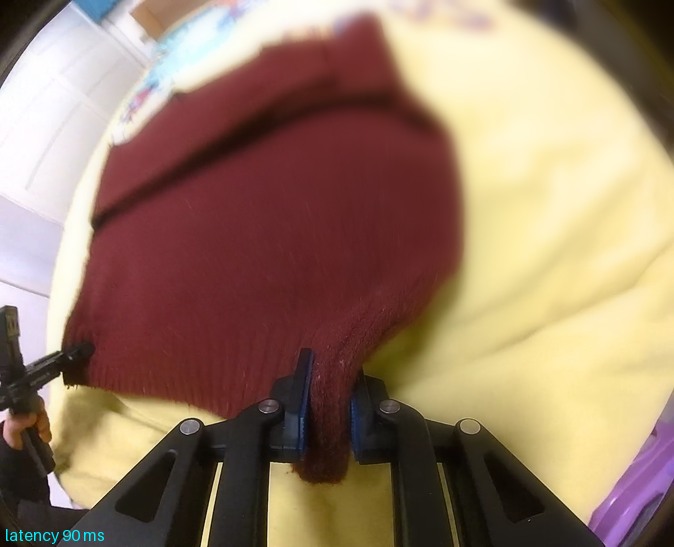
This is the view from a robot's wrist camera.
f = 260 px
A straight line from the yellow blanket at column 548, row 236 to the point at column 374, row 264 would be 4.6 in long.
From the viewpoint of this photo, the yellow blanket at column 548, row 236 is 4.7 in away.
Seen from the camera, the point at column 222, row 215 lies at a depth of 7.5 in.
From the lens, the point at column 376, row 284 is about 5.5 in away.
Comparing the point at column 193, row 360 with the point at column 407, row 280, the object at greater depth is the point at column 193, row 360.
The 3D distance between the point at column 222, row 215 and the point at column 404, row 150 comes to 5.7 in.
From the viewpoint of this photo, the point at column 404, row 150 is 6.1 in away.
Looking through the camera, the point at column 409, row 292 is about 4.6 in away.
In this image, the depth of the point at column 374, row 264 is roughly 5.7 in.
